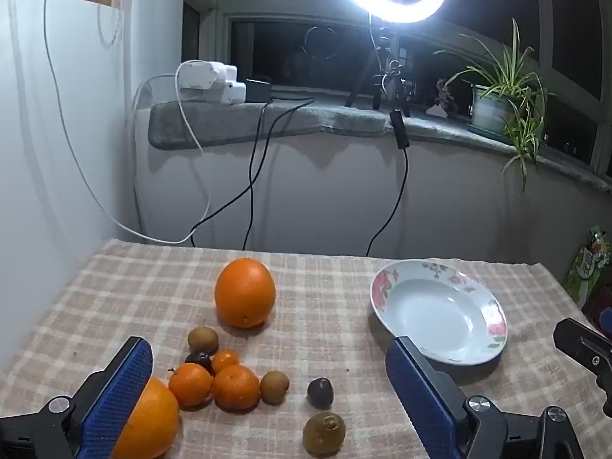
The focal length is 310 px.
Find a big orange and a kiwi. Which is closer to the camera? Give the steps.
Big orange: at (245, 292), depth ≈ 29.9 cm
Kiwi: at (324, 434), depth ≈ 19.5 cm
Comparison: 19.5 < 29.9
Closer: kiwi
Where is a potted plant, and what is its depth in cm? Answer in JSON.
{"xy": [497, 105], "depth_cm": 47.7}
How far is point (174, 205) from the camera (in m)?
0.589
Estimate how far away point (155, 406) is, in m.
0.185
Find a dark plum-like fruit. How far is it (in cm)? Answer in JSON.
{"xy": [319, 393], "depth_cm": 23.7}
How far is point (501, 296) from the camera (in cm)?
36.9
